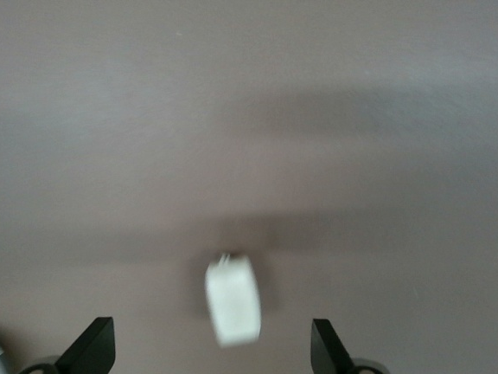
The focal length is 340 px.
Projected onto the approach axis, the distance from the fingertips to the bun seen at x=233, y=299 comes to 9.6 centimeters.
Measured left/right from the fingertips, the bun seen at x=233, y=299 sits 1.0 centimeters to the right.
